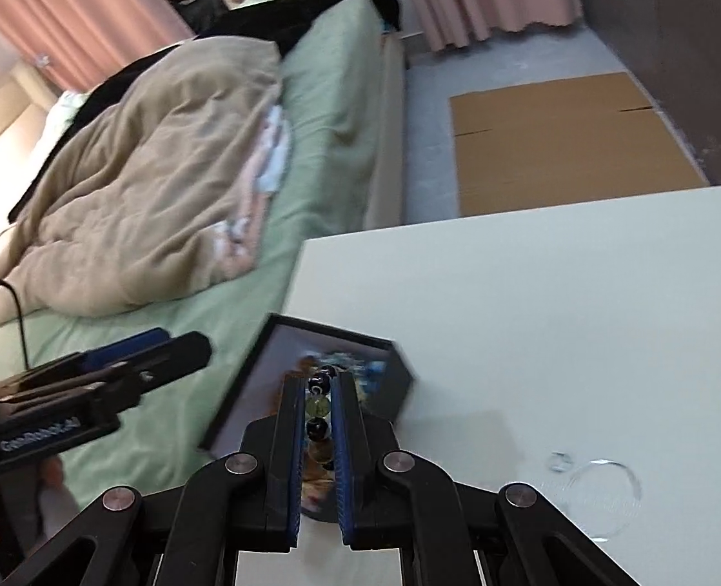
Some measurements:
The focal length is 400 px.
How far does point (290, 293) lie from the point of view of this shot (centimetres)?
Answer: 37.7 centimetres.
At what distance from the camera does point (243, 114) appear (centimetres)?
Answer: 58.3 centimetres.
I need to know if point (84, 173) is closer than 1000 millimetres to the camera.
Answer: Yes.
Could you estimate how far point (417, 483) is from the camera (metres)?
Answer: 0.073 metres.
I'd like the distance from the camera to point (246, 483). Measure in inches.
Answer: 2.8 inches.
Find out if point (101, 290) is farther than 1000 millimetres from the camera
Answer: No.
